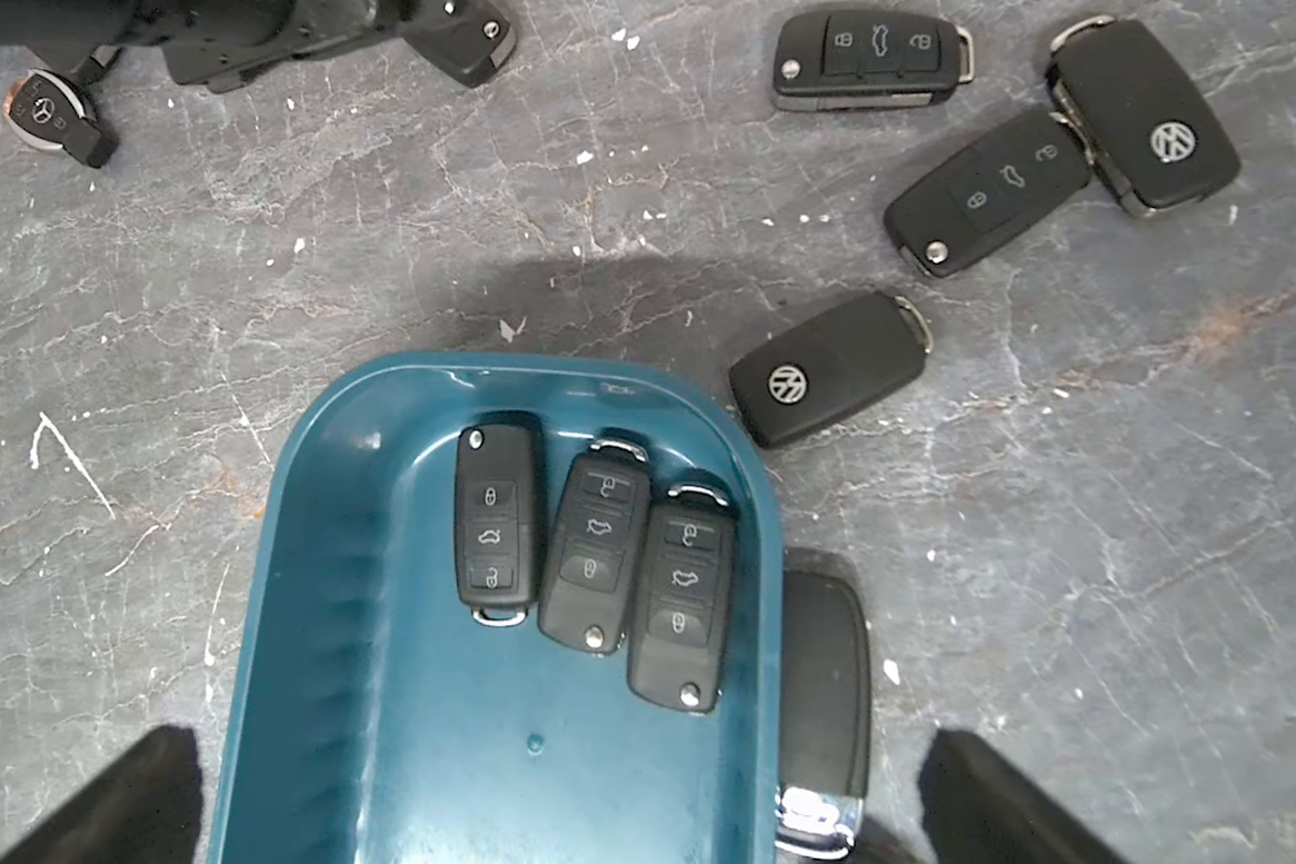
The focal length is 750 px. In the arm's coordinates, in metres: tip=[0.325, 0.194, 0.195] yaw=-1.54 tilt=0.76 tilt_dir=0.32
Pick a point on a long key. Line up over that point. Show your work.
Long key: at (818, 684)
Where the gripper would land: (703, 631)
Gap right in the picture ≈ 0.036 m
Gap up in the picture ≈ -0.015 m
Picture right, in the arm's axes = (cos(yaw), sin(yaw)) = (cos(-1.54), sin(-1.54)) = (0.031, -1.000)
Picture up, in the arm's axes = (-sin(yaw), cos(yaw)) = (1.000, 0.031)
Move = gap right × picture right + gap up × picture up = 0.036 × (0.031, -1.000) + (-0.015) × (1.000, 0.031) = (-0.014, -0.036) m
New position = tip + move = (0.325, 0.194) + (-0.014, -0.036) = (0.311, 0.158) m
Length of the move = √((-0.014)² + (-0.036)²) = 0.039 m
Lined up already (within 0.02 m)? 0.039 ≥ 0.02, so no
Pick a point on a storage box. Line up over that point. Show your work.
Storage box: at (468, 823)
Where the gripper would land: (703, 631)
Gap right in the picture ≈ -0.089 m
Gap up in the picture ≈ -0.066 m
Picture right, in the arm's axes = (cos(yaw), sin(yaw)) = (cos(-1.54), sin(-1.54)) = (0.031, -1.000)
Picture up, in the arm's axes = (-sin(yaw), cos(yaw)) = (1.000, 0.031)
Move = gap right × picture right + gap up × picture up = -0.089 × (0.031, -1.000) + (-0.066) × (1.000, 0.031) = (-0.069, 0.087) m
New position = tip + move = (0.325, 0.194) + (-0.069, 0.087) = (0.256, 0.281) m
Length of the move = √((-0.069)² + 0.087²) = 0.111 m
Lined up already (within 0.02 m)? 0.111 ≥ 0.02, so no
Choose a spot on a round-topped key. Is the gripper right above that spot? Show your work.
Round-topped key: at (58, 117)
Where the gripper would land: (703, 631)
Gap right in the picture ≈ -0.316 m
Gap up in the picture ≈ 0.220 m
Picture right, in the arm's axes = (cos(yaw), sin(yaw)) = (cos(-1.54), sin(-1.54)) = (0.031, -1.000)
Picture up, in the arm's axes = (-sin(yaw), cos(yaw)) = (1.000, 0.031)
Move = gap right × picture right + gap up × picture up = -0.316 × (0.031, -1.000) + 0.220 × (1.000, 0.031) = (0.210, 0.323) m
New position = tip + move = (0.325, 0.194) + (0.210, 0.323) = (0.535, 0.517) m
Length of the move = √(0.210² + 0.323²) = 0.385 m
Lined up (within 0.02 m)? 0.385 ≥ 0.02, so no
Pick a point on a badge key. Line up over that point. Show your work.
Badge key: at (827, 366)
Where the gripper would land: (703, 631)
Gap right in the picture ≈ 0.046 m
Gap up in the picture ≈ 0.082 m
Picture right, in the arm's axes = (cos(yaw), sin(yaw)) = (cos(-1.54), sin(-1.54)) = (0.031, -1.000)
Picture up, in the arm's axes = (-sin(yaw), cos(yaw)) = (1.000, 0.031)
Move = gap right × picture right + gap up × picture up = 0.046 × (0.031, -1.000) + 0.082 × (1.000, 0.031) = (0.083, -0.043) m
New position = tip + move = (0.325, 0.194) + (0.083, -0.043) = (0.408, 0.151) m
Length of the move = √(0.083² + (-0.043)²) = 0.093 m
Lined up already (within 0.02 m)? 0.093 ≥ 0.02, so no
